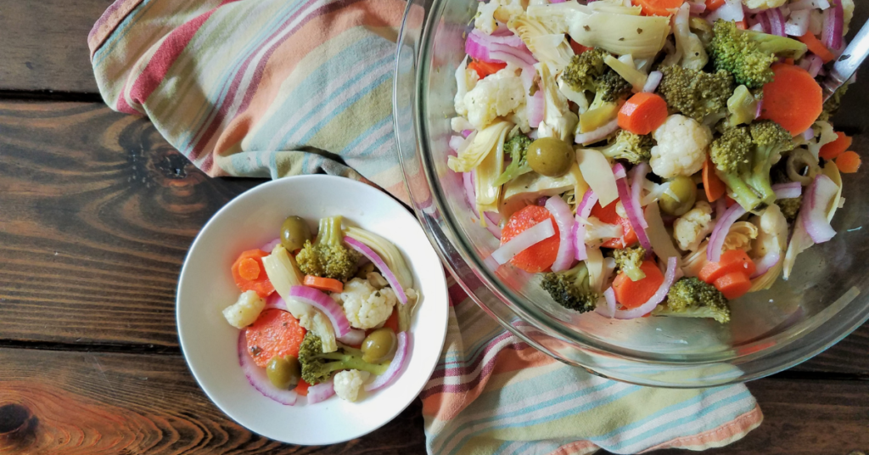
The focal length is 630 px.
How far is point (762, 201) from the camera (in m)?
0.281
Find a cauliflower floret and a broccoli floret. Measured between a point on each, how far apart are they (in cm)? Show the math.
Cauliflower floret: pixel (680, 147), depth ≈ 27.6 cm
Broccoli floret: pixel (749, 53), depth ≈ 26.6 cm
Gap across the image ≈ 4.6 cm
Depth gap = 27.6 − 26.6 = 1.0 cm
Straight-line distance = √(gap across the image² + depth gap²) = √(4.6² + 1.0²) = 4.7 cm
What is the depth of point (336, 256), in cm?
39.2
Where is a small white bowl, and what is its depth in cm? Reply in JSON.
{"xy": [223, 292], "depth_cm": 40.7}
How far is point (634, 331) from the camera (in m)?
0.329
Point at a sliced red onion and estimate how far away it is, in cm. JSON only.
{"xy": [631, 208], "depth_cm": 29.3}
